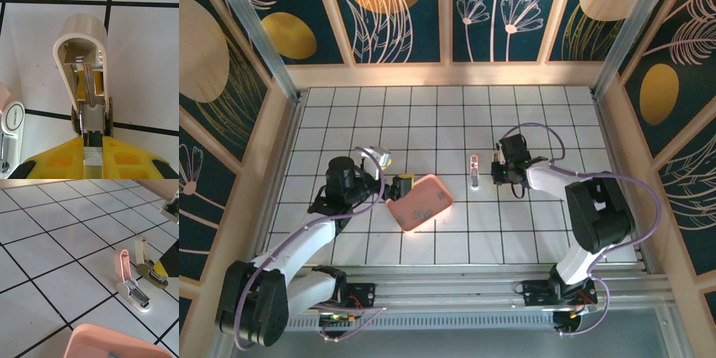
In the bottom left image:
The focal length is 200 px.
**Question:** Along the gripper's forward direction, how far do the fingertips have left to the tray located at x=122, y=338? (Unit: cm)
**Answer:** About 12.1 cm, forward only.

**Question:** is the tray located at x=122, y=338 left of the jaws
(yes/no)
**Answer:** no

